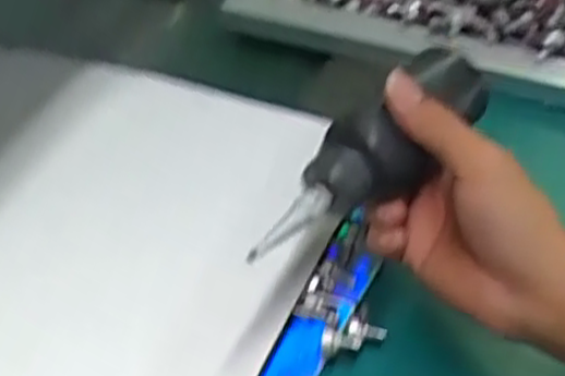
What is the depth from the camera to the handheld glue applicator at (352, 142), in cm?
38.5
